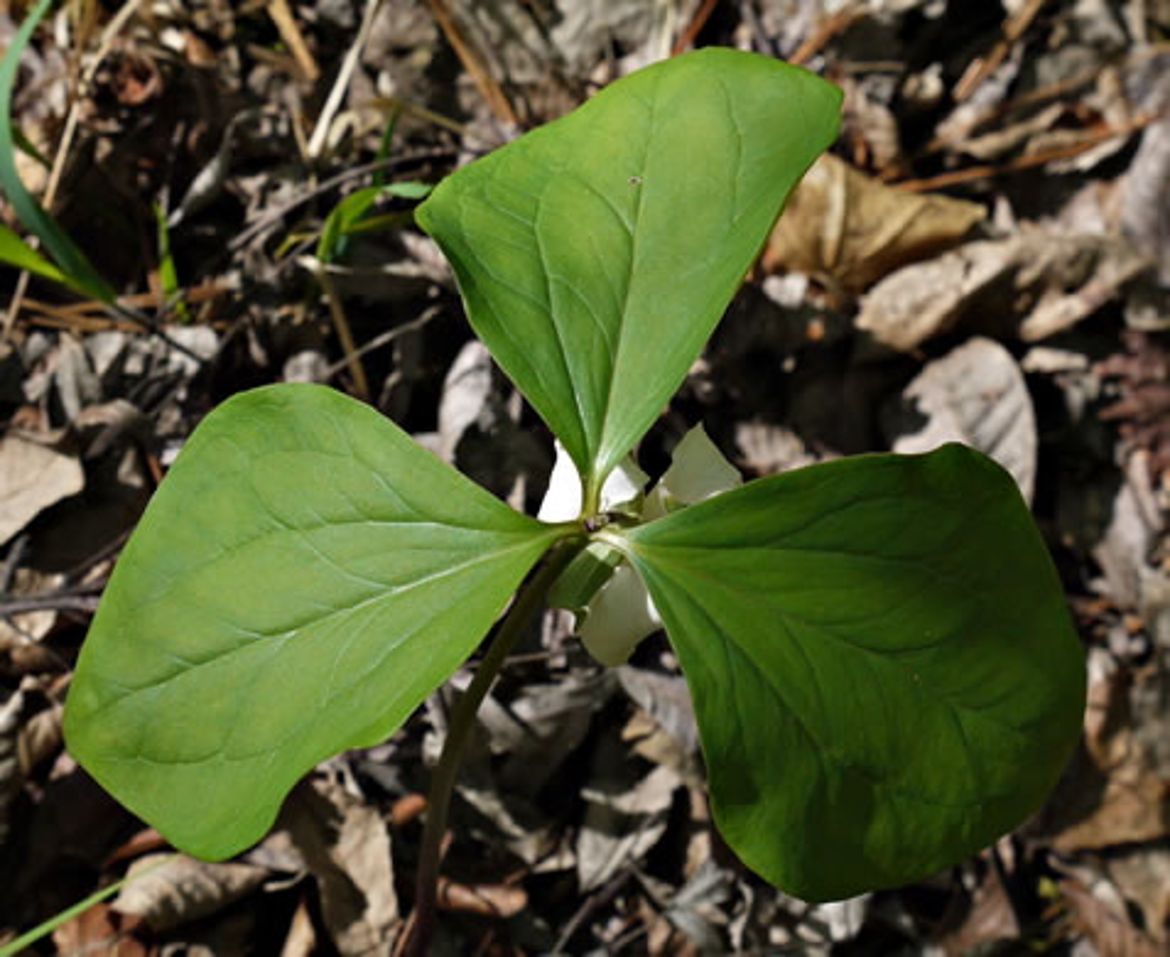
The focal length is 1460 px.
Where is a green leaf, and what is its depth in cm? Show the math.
Location: (285, 612)
Edge pixels: (109, 788), (432, 460)
Span in the image = sqrt((432 - 109)^2 + (788 - 460)^2) = 460 px
Physical span: about 8.8 cm
Distance from the camera = focal length * physical span / span in the image = 1460 * 8.8 / 460 = 27.9 cm
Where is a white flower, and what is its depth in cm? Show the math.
Location: (624, 587)
Edge pixels: (582, 639), (697, 425)
Span in the image = sqrt((697 - 582)^2 + (639 - 425)^2) = 243 px
Physical span: about 4.9 cm
Distance from the camera = focal length * physical span / span in the image = 1460 * 4.9 / 243 = 29.4 cm
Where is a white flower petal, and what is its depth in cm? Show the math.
Location: (619, 617)
Edge pixels: (602, 663), (636, 572)
Span in the image = sqrt((636 - 602)^2 + (663 - 572)^2) = 97 px
Physical span: about 2.0 cm
Distance from the camera = focal length * physical span / span in the image = 1460 * 2.0 / 97 = 30.1 cm
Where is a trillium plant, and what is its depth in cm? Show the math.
Location: (751, 587)
Edge pixels: (133, 536), (1046, 550)
Span in the image = sqrt((1046 - 133)^2 + (550 - 536)^2) = 913 px
Physical span: about 17.3 cm
Distance from the camera = focal length * physical span / span in the image = 1460 * 17.3 / 913 = 27.7 cm
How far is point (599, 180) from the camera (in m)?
0.308
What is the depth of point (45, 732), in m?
0.379
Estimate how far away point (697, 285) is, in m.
0.292
